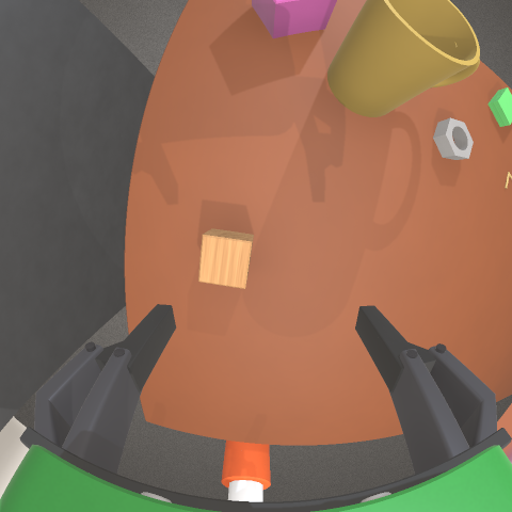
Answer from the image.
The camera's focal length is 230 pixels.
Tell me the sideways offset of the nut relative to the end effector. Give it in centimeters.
right: 19.9

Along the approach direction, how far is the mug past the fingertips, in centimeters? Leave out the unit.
0.7

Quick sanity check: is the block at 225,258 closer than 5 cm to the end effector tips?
no

